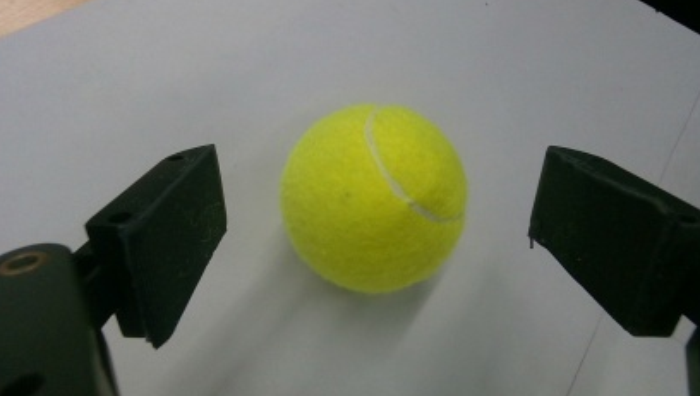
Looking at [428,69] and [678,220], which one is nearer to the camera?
[678,220]

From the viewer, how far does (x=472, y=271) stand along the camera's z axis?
0.540 ft

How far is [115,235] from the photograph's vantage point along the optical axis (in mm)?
64

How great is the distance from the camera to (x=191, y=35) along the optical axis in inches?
7.94

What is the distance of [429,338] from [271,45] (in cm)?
17.1

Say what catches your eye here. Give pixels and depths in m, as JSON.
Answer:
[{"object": "ball", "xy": [374, 198], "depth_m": 0.103}]

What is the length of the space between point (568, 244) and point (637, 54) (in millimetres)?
257

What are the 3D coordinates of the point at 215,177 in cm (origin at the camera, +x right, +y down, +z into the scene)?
(-3.4, -0.5, 9.4)

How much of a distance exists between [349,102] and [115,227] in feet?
0.494

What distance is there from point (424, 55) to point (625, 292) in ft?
0.608

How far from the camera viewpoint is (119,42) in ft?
0.629

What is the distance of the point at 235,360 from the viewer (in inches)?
5.26

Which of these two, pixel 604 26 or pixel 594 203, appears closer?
pixel 594 203

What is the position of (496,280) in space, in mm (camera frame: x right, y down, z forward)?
(65, 37, 165)

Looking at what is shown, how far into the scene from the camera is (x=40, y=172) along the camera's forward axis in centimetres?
15.4

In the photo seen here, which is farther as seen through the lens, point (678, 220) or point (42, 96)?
point (42, 96)

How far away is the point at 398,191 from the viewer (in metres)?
0.104

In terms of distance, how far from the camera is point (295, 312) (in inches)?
5.70
